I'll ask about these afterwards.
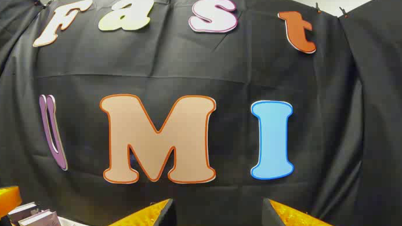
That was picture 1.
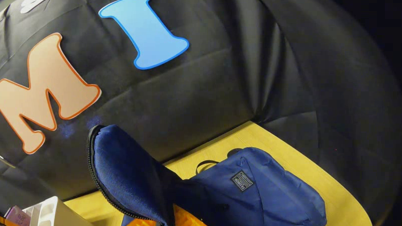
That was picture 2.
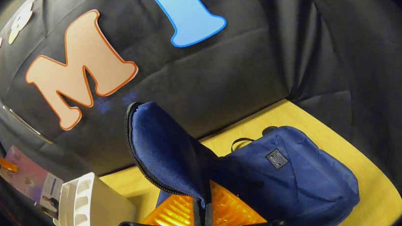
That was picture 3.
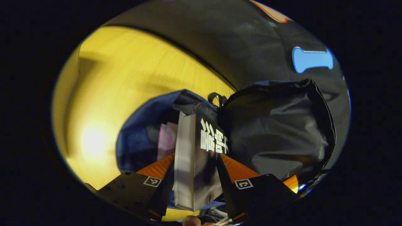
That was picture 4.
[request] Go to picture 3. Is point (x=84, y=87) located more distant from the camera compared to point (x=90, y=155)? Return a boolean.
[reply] False
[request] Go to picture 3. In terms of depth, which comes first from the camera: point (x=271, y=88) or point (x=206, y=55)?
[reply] Point (x=206, y=55)
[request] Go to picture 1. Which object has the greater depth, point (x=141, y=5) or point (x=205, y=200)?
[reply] Point (x=141, y=5)
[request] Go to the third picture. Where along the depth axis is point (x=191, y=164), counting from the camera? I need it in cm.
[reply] 12 cm
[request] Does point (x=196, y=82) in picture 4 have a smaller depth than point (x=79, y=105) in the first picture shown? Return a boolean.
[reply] True
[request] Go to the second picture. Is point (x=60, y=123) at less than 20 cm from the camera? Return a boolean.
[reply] False
